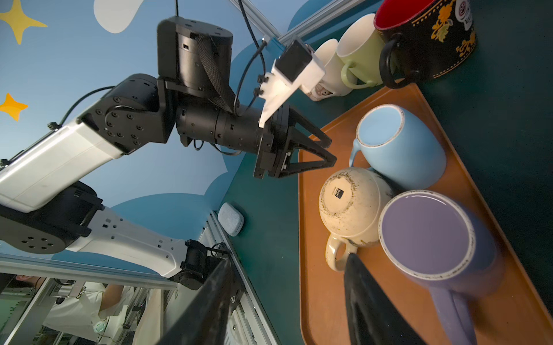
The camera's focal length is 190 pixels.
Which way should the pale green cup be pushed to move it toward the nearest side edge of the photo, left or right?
Right.
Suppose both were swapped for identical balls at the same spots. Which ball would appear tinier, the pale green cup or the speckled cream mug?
The pale green cup.
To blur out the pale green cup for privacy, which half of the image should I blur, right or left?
Right.
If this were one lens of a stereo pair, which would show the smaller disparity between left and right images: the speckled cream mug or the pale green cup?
The pale green cup.
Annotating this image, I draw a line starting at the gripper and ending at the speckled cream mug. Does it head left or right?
Right.
